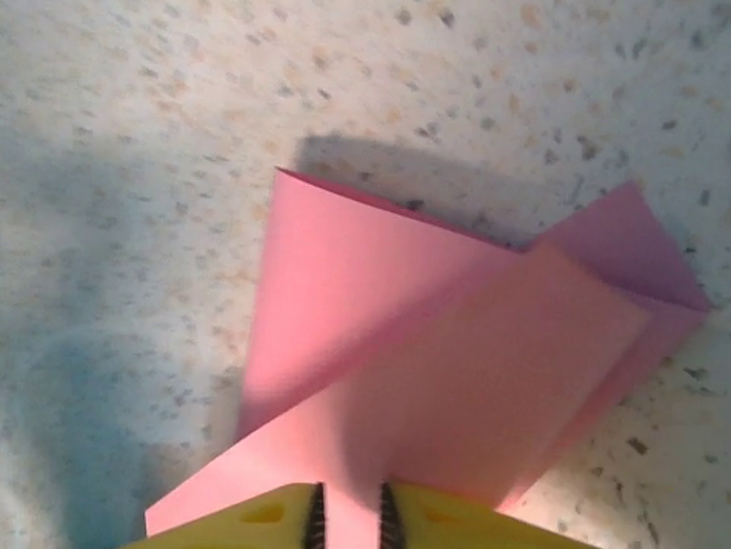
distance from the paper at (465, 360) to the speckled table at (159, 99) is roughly 0.104 m
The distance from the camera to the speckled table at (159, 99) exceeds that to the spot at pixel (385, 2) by 0.038 m.
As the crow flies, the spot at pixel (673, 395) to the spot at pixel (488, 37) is 0.061 m.
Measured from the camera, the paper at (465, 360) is 0.085 m away.
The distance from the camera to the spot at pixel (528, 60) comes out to 0.094 m.
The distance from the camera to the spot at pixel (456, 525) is 0.074 m.
